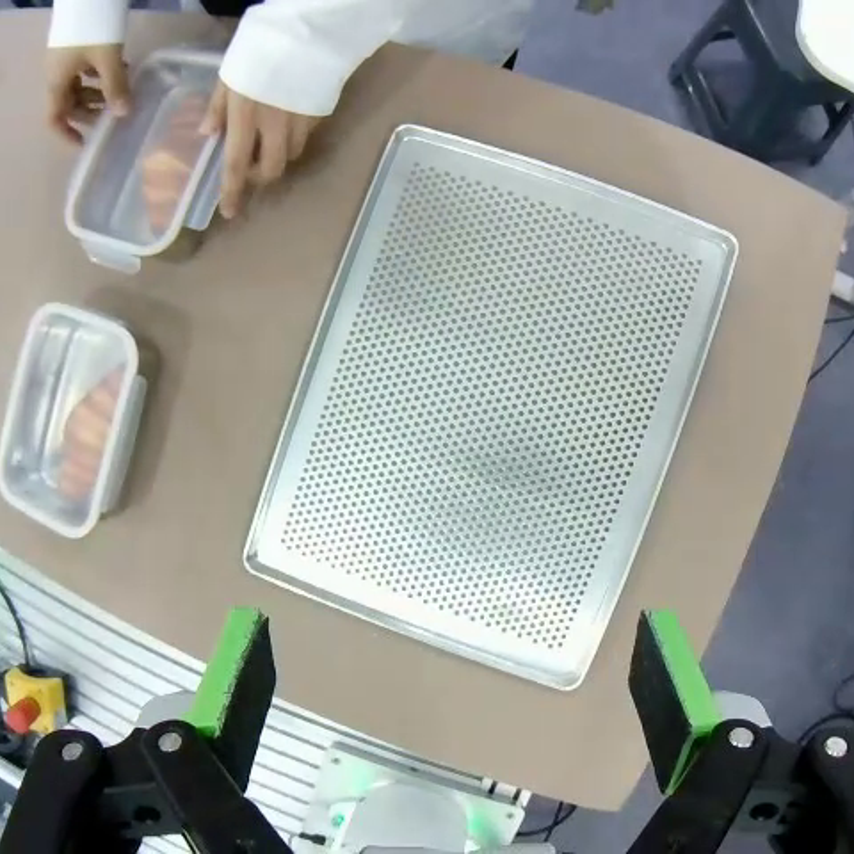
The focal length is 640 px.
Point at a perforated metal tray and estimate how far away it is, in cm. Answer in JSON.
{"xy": [497, 401], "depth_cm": 51.9}
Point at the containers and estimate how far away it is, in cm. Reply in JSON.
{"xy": [70, 418], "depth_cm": 51.1}
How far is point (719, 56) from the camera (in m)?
1.286
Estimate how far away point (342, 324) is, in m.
0.526
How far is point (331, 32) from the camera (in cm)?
40.3
